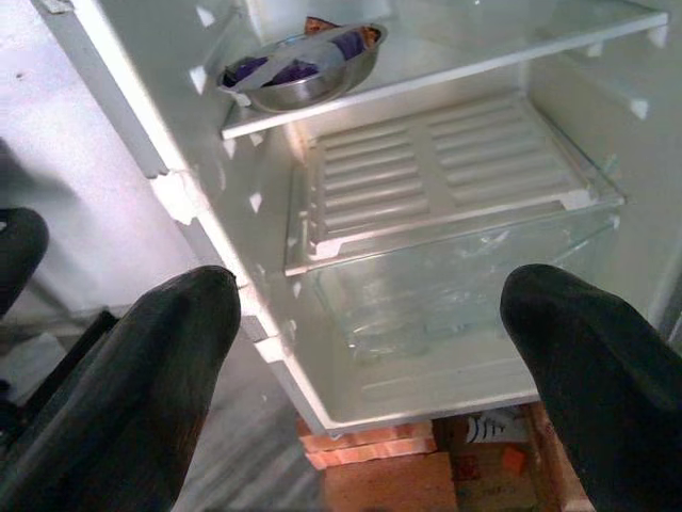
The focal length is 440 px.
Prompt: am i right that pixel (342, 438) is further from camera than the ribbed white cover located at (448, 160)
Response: Yes

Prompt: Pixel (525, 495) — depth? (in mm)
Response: Roughly 670 mm

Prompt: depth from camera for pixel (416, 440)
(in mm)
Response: Roughly 662 mm

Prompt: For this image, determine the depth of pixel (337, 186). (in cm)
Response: Roughly 54.5 cm

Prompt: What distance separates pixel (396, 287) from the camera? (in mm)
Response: Roughly 550 mm

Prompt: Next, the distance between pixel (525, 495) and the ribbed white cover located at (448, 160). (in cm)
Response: Roughly 53.3 cm

